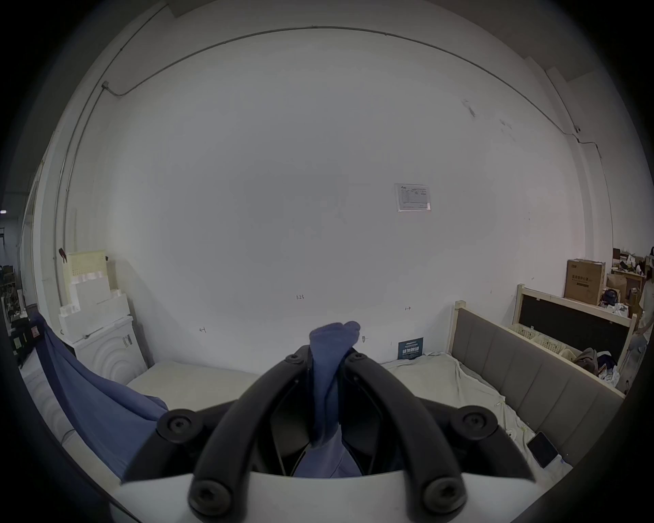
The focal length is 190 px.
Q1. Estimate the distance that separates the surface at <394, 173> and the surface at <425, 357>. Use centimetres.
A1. 112.1

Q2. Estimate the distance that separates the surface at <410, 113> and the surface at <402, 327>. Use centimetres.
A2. 138.2

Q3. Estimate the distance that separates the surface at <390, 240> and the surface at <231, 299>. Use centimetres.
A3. 94.6

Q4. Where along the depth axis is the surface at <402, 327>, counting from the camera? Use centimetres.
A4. 106.9

